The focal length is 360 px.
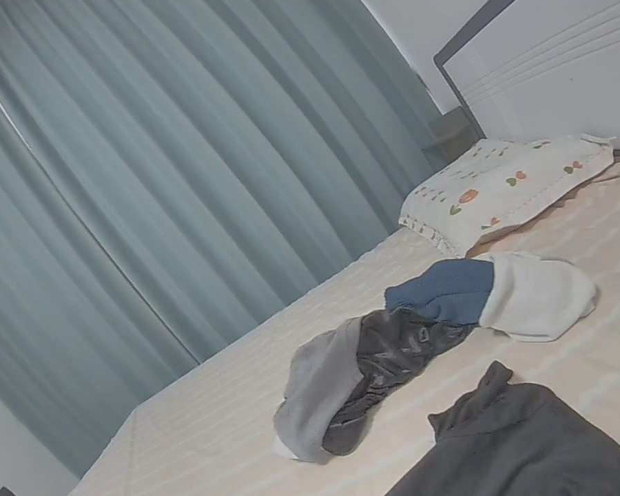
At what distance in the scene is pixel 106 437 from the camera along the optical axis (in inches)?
76.27

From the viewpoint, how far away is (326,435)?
432 mm

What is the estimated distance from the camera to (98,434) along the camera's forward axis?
1.942 metres

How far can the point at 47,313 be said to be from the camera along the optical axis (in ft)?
5.866

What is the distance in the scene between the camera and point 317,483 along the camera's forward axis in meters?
0.401

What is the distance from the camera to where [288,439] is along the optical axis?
444 millimetres

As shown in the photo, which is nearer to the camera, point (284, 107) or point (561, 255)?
point (561, 255)

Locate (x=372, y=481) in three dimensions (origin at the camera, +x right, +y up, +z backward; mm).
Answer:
(79, -267, -354)

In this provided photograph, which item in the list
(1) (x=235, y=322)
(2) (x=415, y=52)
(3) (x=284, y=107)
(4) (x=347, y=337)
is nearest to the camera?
(4) (x=347, y=337)

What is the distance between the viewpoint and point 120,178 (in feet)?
5.406

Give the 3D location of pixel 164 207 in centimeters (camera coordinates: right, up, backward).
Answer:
(-69.4, 21.7, -167.1)

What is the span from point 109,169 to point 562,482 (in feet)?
6.398

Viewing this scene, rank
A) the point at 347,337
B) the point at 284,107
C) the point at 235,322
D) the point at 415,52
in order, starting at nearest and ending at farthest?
the point at 347,337 < the point at 415,52 < the point at 284,107 < the point at 235,322

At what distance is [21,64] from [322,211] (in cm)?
181.4

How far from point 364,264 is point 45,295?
5.986 ft

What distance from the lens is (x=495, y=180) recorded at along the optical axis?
767mm

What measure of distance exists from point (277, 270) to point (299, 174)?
45.6cm

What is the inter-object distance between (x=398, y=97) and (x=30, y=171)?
190.7 cm

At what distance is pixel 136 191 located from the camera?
1657mm

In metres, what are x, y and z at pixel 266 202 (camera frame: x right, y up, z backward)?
(-0.195, 0.210, -1.662)

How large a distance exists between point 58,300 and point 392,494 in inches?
84.71

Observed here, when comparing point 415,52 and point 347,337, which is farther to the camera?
point 415,52

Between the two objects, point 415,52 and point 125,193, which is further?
point 125,193
